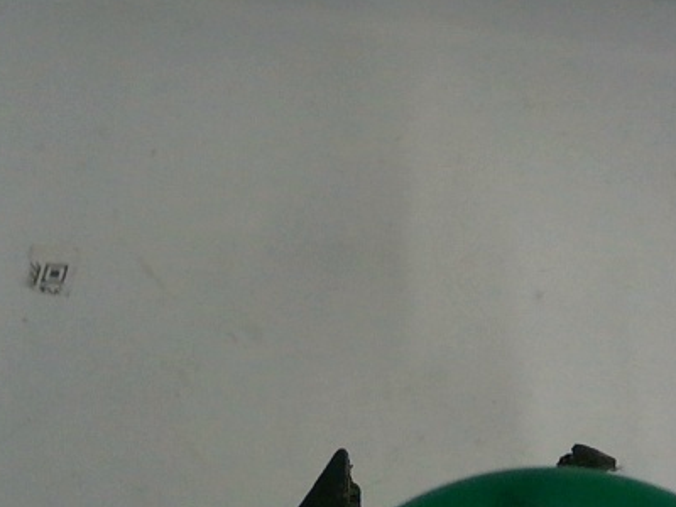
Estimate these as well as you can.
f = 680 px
Please report the distance between the lens and the surface at (430,274). Measure in centimetres. Return JSON.

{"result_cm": 24.5}

The surface at (239,323) from the surface at (185,382), distance? Measure in centimetres. Return JSON.

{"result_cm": 2.7}

Give me the range from the camera to the surface at (482,467). Measure in centimetres. Return JSON.

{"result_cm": 20.3}

